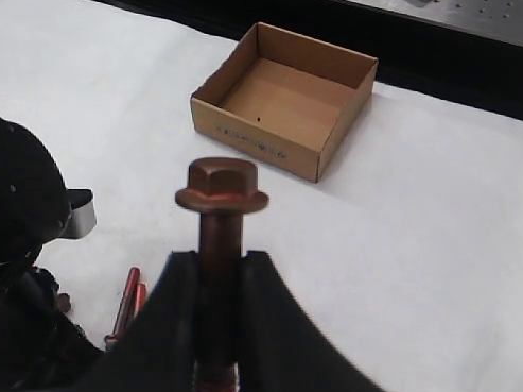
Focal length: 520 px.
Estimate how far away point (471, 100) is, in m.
0.59
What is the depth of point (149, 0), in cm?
77.3
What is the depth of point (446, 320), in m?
0.43
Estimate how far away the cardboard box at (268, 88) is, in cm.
56.0
